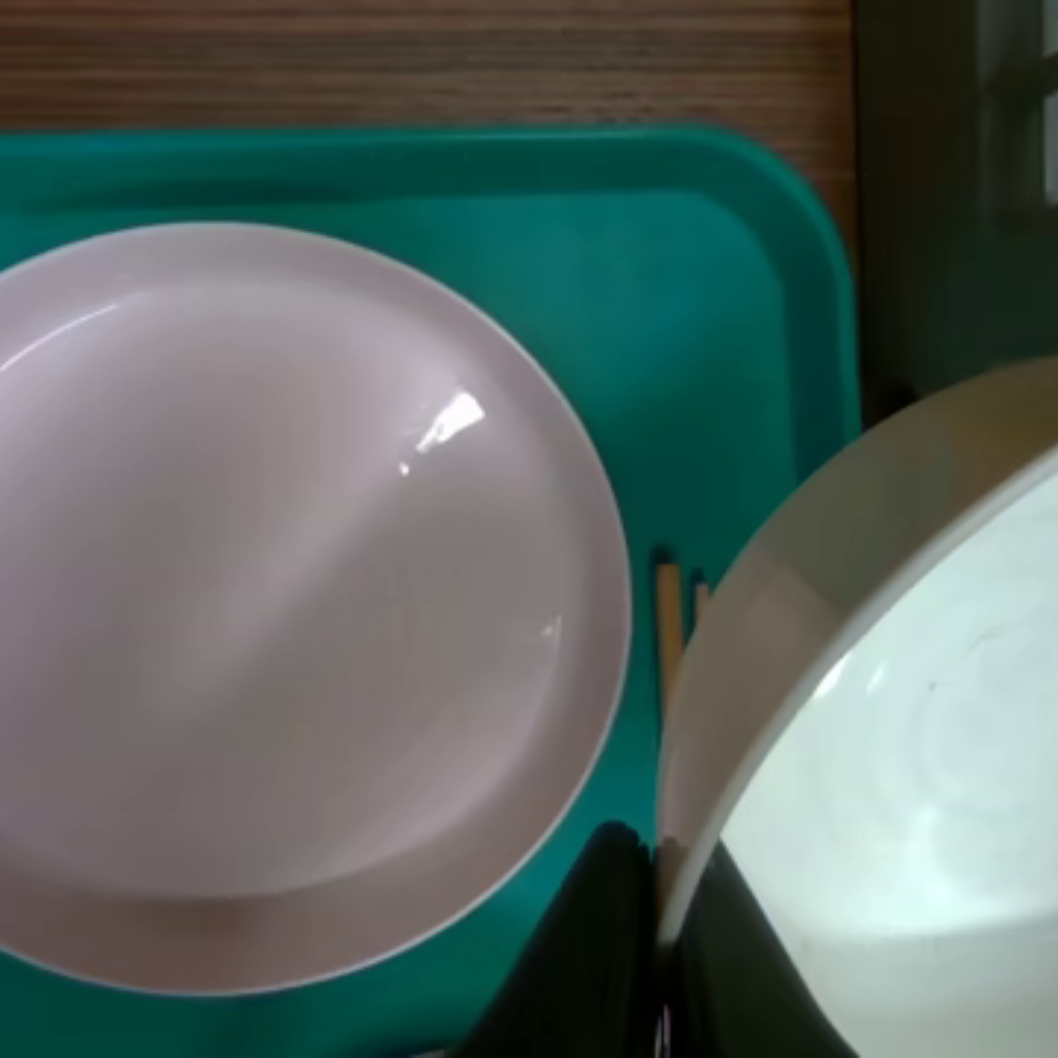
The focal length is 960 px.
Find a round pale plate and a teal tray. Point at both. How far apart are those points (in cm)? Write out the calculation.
Round pale plate: at (207, 574), depth ≈ 23.7 cm
Teal tray: at (639, 245), depth ≈ 26.1 cm
Difference in the image plane ≈ 13.9 cm
Depth difference = 26.1 - 23.7 = 2.4 cm
Straight-line distance = sqrt(difference in the image plane^2 + depth difference^2) = sqrt(13.9^2 + 2.4^2) = 14.1 cm
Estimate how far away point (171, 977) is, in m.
0.230
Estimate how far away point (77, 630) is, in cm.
23.0
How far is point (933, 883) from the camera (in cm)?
13.0
